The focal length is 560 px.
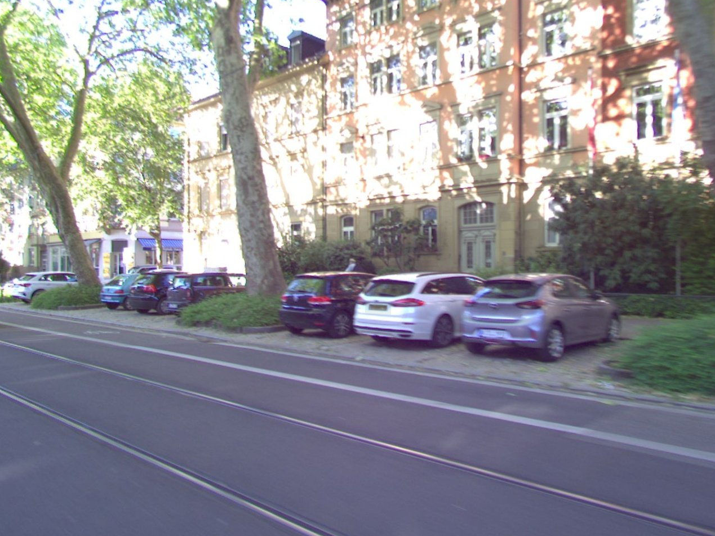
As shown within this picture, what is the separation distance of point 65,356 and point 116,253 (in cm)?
4232

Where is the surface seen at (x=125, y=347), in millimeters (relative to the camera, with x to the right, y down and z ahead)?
(-4761, 1583, 11829)

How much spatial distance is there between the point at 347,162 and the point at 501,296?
22.3 metres

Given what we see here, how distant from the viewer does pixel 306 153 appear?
102 feet

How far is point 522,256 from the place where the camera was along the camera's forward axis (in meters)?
22.0

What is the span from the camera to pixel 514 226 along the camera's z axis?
71.1 ft

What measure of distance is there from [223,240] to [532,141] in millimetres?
21976

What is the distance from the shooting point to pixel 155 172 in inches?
1411

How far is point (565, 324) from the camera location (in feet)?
30.6

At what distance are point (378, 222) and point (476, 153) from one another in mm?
6713

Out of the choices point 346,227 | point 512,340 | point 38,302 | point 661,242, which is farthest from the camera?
point 346,227

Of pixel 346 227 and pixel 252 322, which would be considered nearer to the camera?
pixel 252 322

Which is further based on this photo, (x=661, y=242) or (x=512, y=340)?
(x=661, y=242)

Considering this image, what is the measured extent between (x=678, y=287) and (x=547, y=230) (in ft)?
15.2

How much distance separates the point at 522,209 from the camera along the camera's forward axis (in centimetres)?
2197

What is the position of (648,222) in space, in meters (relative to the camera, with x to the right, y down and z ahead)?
(8.25, -1.25, 15.60)

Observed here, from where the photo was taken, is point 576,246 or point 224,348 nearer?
point 224,348

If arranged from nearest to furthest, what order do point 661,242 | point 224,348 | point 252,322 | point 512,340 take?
point 512,340 → point 224,348 → point 252,322 → point 661,242

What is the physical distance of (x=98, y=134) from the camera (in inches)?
1372

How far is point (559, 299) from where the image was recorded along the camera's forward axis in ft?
31.1

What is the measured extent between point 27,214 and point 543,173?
196ft

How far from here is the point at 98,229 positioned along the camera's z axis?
163 feet

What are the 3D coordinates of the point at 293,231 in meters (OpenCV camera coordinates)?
(-3.53, -2.03, 31.70)
